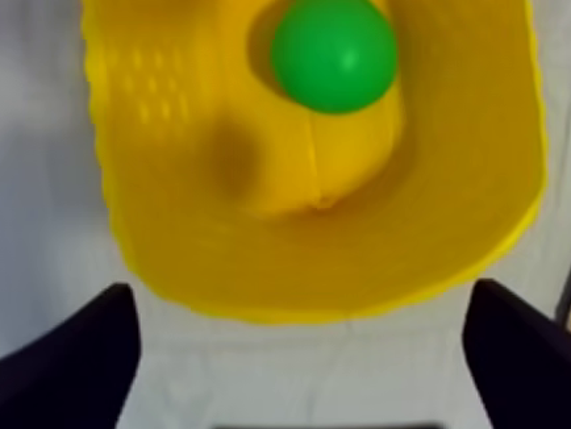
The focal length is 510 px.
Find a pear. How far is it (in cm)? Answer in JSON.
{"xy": [333, 51], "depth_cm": 23.0}
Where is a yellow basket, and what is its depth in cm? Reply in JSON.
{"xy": [183, 154], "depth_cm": 27.9}
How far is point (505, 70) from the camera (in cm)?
21.3
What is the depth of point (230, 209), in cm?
30.4
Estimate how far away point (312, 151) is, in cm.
31.0
